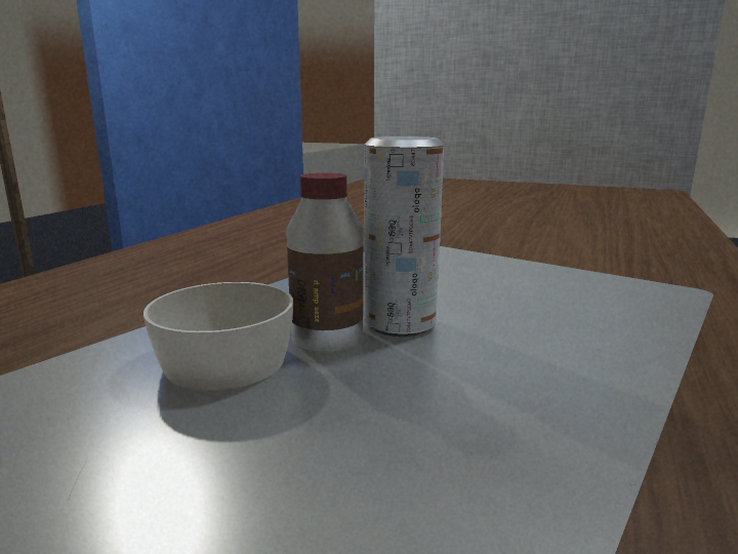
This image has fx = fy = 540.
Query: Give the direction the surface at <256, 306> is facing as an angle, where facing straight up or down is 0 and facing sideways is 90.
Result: Approximately 81°
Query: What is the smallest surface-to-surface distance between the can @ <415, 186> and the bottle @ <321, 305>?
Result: Approximately 0.5 centimetres
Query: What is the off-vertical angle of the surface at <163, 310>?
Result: Approximately 6°
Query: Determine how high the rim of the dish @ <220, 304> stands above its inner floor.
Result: Approximately 3.3 centimetres
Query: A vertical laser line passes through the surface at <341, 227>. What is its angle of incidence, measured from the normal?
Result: Approximately 61°
